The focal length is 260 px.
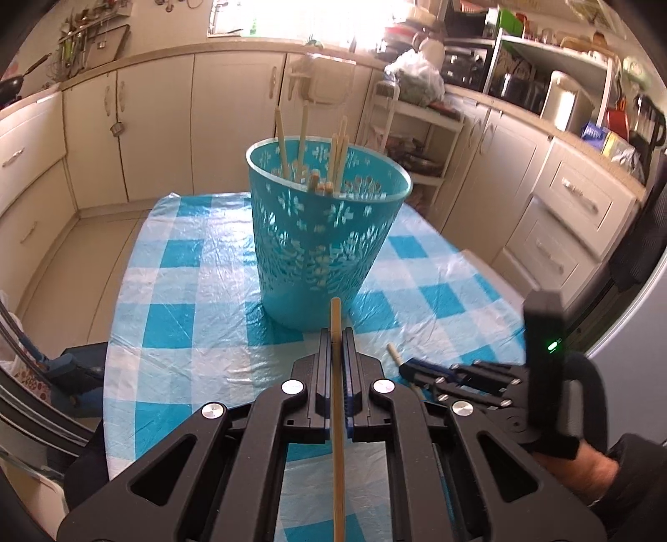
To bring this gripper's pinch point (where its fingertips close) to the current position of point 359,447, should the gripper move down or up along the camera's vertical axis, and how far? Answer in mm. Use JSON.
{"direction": "down", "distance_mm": 109}

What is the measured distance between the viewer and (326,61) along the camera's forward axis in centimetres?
67.8

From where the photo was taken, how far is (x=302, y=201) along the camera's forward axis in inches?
5.75

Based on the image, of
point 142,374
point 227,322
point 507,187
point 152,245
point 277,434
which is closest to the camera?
point 277,434

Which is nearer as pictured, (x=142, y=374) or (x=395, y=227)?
(x=142, y=374)

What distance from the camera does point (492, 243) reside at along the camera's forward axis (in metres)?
0.831

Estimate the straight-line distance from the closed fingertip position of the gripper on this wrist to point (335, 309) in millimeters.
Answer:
15

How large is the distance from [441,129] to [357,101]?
0.406 metres

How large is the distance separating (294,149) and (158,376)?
25.0 centimetres

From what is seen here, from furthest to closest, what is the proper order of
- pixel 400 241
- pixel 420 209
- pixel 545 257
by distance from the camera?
pixel 420 209
pixel 545 257
pixel 400 241

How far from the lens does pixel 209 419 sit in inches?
2.37

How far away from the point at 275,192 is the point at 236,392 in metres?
0.164

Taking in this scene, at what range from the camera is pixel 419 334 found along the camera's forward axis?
0.905 ft

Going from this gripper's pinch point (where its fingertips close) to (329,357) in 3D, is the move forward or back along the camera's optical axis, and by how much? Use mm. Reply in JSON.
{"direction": "back", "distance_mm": 32}

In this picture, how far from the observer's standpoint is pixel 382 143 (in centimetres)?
88.2

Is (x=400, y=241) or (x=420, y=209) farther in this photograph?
(x=420, y=209)

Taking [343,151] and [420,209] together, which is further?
[420,209]

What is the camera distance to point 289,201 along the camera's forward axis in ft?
0.491

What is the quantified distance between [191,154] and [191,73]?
37.2cm

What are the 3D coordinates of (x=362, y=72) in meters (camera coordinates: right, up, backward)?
(0.129, 0.833, -0.836)

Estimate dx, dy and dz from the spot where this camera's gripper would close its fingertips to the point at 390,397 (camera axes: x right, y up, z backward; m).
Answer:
(0.019, -0.005, 0.058)

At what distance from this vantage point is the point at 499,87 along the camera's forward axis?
774 mm

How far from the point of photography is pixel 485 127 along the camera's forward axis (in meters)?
0.755

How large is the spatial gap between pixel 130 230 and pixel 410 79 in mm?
1334

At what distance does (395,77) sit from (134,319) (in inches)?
40.35

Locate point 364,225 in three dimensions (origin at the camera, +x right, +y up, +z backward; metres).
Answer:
(0.022, 0.030, -0.163)

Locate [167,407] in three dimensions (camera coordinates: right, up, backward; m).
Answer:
(-0.138, -0.115, -0.162)
